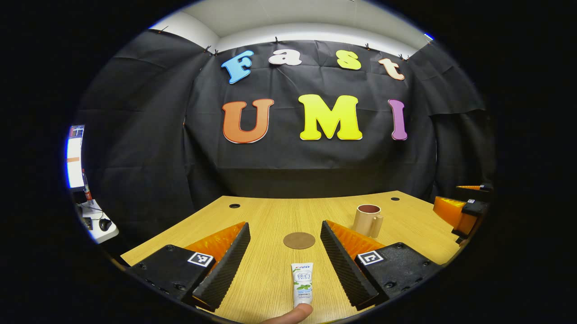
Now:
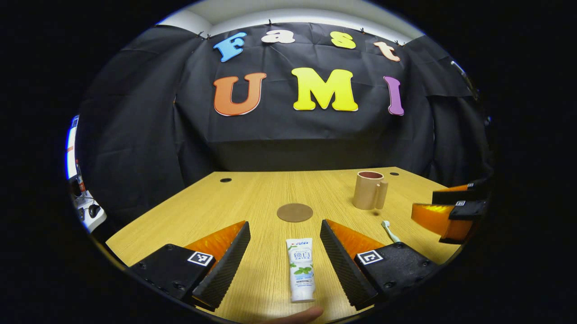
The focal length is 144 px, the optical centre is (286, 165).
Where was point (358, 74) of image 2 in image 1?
[363, 99]
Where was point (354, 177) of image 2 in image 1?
[355, 207]
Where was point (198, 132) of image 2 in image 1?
[207, 156]
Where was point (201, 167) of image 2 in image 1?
[211, 191]
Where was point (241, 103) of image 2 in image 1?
[249, 131]
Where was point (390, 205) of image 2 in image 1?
[385, 232]
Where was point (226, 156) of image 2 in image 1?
[235, 182]
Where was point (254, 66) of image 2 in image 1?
[261, 90]
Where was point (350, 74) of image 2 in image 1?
[356, 99]
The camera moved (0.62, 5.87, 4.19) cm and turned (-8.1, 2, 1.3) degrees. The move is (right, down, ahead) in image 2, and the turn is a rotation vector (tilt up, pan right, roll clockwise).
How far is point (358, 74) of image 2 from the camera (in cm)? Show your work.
Match in image 1: (363, 99)
Lens distortion: too large to triangulate
Depth ≈ 67.5 cm
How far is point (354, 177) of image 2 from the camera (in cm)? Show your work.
Match in image 1: (355, 207)
Lens distortion: too large to triangulate
Depth ≈ 60.5 cm
